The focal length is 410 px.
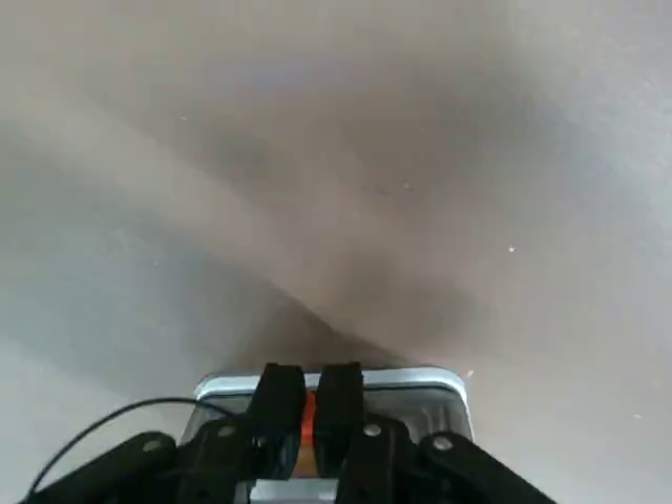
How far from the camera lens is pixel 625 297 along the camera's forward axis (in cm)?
15.3

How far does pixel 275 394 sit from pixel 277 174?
6.9 centimetres

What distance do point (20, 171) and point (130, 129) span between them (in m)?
0.05

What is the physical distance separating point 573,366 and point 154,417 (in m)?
0.21

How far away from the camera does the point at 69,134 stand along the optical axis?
0.13 m

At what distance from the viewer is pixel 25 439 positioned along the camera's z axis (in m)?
0.25

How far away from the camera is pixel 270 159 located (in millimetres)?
131

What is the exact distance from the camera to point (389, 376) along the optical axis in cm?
18.2

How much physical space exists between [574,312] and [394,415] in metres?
0.08

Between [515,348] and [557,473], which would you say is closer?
[515,348]

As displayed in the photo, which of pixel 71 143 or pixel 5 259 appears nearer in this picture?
pixel 71 143

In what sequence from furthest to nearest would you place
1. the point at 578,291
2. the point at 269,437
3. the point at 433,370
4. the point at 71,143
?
the point at 433,370
the point at 578,291
the point at 71,143
the point at 269,437

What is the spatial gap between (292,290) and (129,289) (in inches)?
2.72

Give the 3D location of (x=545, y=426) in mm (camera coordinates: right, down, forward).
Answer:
(104, 86, 203)

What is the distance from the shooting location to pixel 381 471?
87 millimetres

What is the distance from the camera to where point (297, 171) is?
0.13 metres

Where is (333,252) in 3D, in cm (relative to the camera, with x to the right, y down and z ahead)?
(-0.2, -0.1, 15.0)

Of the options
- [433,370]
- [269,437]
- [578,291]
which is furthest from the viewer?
[433,370]

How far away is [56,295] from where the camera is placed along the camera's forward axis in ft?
0.57

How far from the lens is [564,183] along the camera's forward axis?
12.8 cm

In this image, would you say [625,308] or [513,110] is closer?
[513,110]

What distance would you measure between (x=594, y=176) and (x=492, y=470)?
9.4cm

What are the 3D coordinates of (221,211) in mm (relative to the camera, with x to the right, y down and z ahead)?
(-42, -16, 143)
